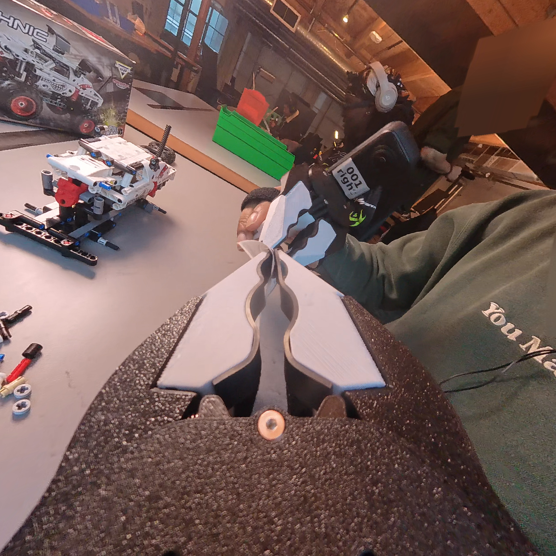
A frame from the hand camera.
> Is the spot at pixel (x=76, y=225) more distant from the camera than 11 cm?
Yes.
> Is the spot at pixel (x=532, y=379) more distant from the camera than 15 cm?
Yes.
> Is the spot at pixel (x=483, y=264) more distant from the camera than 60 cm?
No.
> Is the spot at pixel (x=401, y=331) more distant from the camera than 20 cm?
Yes.
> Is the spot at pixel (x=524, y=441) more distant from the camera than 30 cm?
No.
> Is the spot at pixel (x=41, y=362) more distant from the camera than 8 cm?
Yes.
